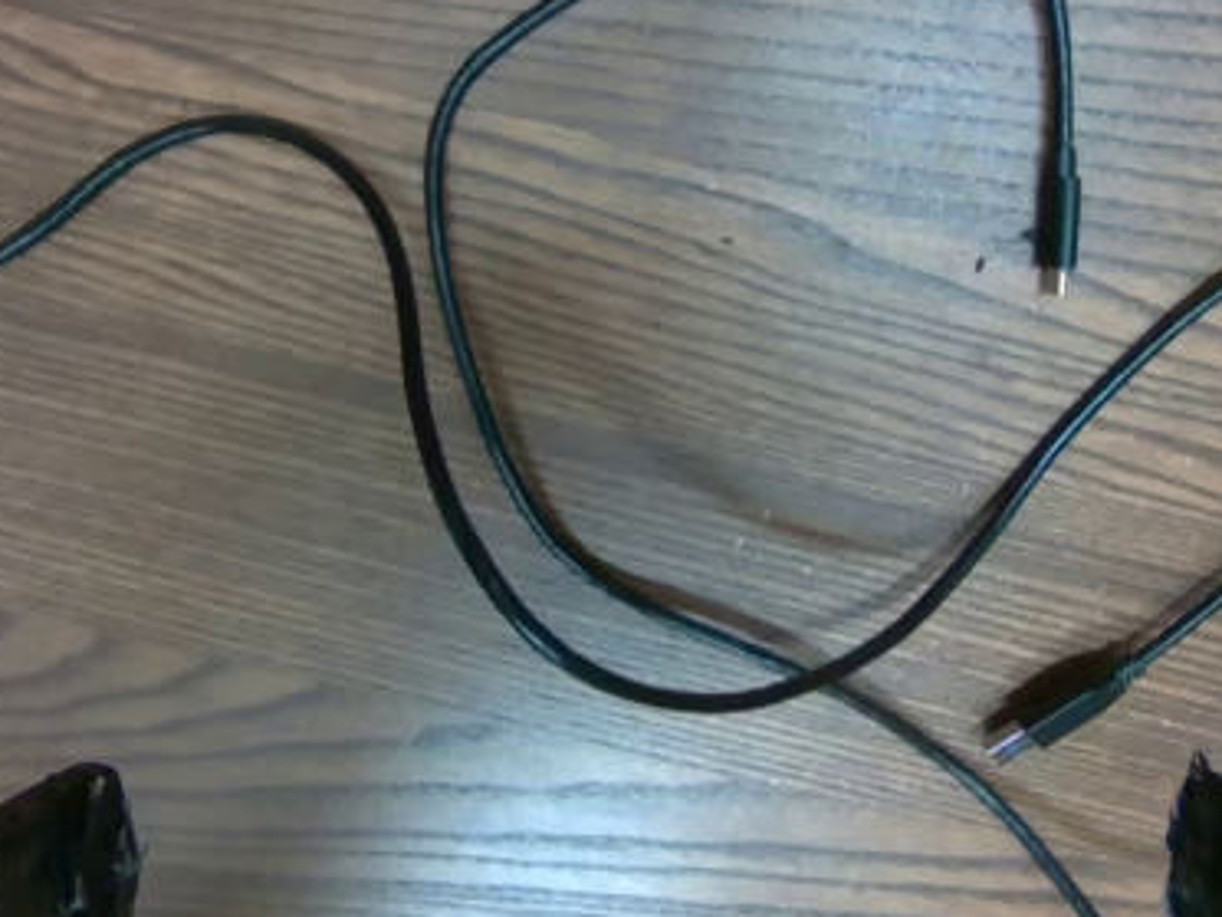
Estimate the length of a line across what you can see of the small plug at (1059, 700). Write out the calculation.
True size ≈ 4.3 cm
Endpoints: (988, 745), (1122, 661)
Apparent size = √((1122 − 988)² + (745 − 661)²) = 158 px
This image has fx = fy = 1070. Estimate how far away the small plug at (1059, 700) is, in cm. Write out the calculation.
Distance from the camera = focal length × true size / apparent size = 1070 × 4.3 / 158 = 29.1 cm
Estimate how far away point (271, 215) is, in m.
0.276
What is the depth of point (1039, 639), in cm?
29.6
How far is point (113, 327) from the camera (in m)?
0.283
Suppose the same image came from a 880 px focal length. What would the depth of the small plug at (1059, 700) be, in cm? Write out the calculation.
Distance from the camera = focal length × true size / apparent size = 880 × 4.3 / 158 = 23.9 cm
